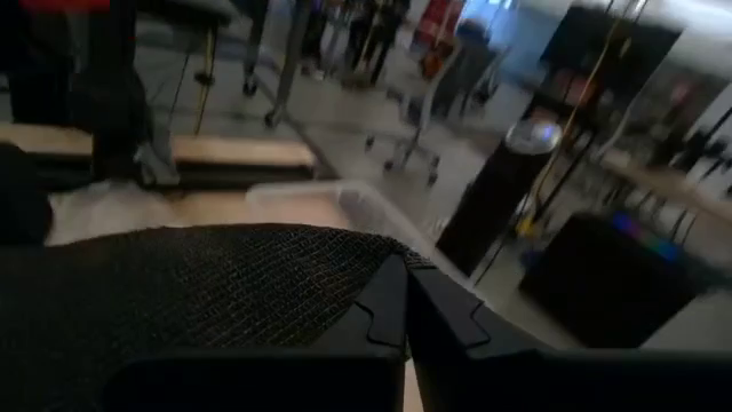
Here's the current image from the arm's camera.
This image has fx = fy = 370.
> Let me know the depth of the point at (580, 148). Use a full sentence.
Looking through the camera, the point at (580, 148) is about 2.5 m away.
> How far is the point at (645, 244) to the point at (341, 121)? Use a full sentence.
The point at (645, 244) and the point at (341, 121) are 2.5 m apart.
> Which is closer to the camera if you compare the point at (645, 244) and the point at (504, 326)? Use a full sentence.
Of the point at (645, 244) and the point at (504, 326), the camera is closer to the point at (504, 326).
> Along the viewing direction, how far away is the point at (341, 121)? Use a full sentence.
The z-distance from the camera to the point at (341, 121) is 3.4 m.
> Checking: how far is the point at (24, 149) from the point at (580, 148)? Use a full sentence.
The point at (24, 149) and the point at (580, 148) sit about 2.8 m from each other.
